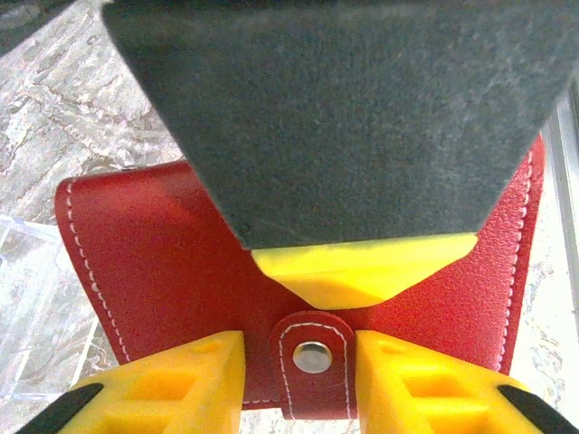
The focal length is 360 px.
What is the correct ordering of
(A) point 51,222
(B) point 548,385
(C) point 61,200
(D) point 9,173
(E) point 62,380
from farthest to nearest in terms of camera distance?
(D) point 9,173
(A) point 51,222
(E) point 62,380
(B) point 548,385
(C) point 61,200

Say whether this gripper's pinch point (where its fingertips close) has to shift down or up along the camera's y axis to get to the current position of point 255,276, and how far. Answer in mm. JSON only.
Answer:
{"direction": "up", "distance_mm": 22}

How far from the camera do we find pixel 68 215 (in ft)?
0.247

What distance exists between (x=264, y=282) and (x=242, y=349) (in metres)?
0.019

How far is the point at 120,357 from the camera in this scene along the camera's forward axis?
0.297 feet

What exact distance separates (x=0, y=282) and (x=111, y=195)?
0.955ft

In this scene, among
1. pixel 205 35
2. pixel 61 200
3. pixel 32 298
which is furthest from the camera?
pixel 32 298

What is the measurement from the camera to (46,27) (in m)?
0.422

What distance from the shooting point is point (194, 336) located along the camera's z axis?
0.290 ft

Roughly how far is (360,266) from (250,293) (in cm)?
3.7

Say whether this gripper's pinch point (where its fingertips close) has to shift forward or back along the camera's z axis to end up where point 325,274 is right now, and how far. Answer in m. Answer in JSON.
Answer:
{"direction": "back", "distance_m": 0.037}

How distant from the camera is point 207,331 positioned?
0.288 ft

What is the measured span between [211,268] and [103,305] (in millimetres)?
29

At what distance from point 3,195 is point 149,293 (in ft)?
1.099

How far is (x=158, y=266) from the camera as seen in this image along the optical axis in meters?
0.080

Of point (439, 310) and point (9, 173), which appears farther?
point (9, 173)

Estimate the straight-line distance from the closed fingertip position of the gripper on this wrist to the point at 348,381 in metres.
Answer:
0.015

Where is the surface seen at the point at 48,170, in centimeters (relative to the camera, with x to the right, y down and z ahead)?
(-22.6, -4.3, 32.3)

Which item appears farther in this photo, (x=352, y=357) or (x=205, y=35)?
(x=352, y=357)

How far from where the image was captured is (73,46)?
0.397m

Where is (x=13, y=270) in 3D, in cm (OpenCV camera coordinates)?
(-22.7, 4.3, 28.4)

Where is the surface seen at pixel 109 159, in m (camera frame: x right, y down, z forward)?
(-0.165, -0.052, 0.315)

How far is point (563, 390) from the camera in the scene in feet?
0.610

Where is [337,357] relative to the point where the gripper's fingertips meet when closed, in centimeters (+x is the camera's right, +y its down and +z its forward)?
(0.9, -0.1, -0.7)

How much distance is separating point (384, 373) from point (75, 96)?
1.343 feet

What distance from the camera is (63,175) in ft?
1.040

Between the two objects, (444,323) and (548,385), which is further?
(548,385)
